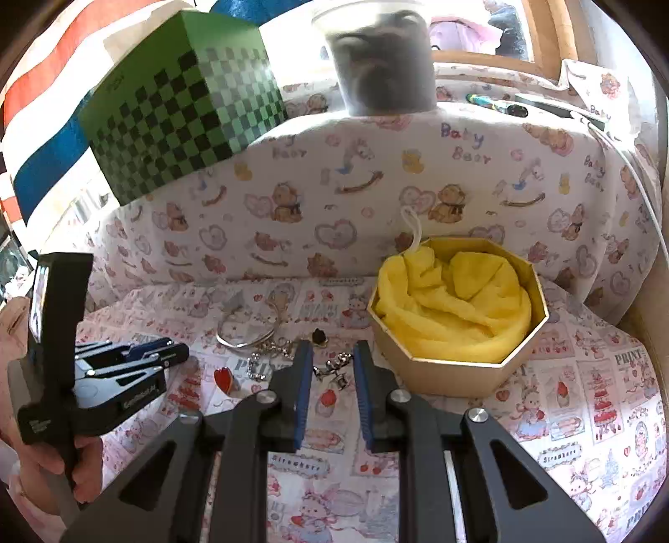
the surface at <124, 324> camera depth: 27.7cm
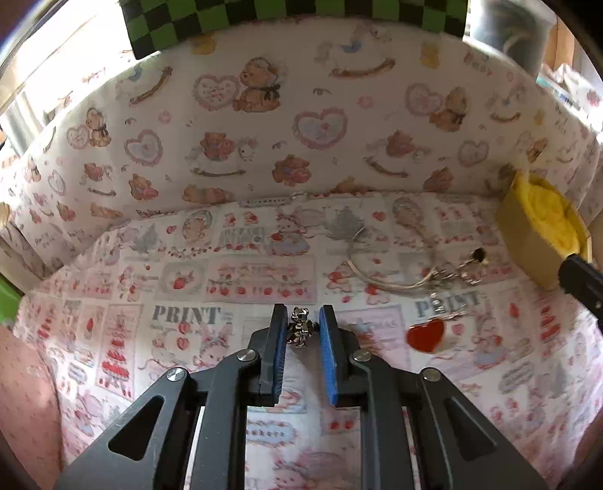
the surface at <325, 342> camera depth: 9.5cm
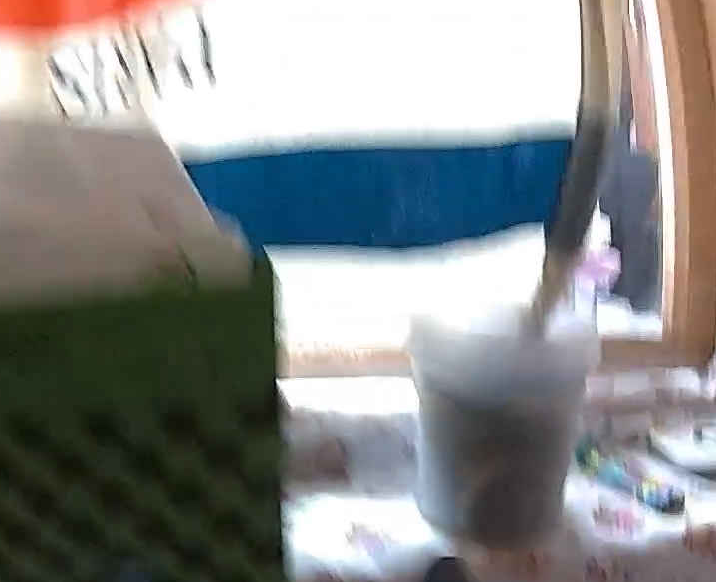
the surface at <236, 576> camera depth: 20.5cm
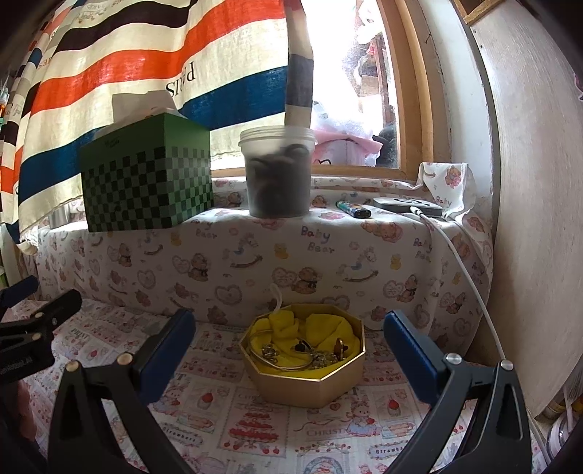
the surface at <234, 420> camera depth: 14.3cm
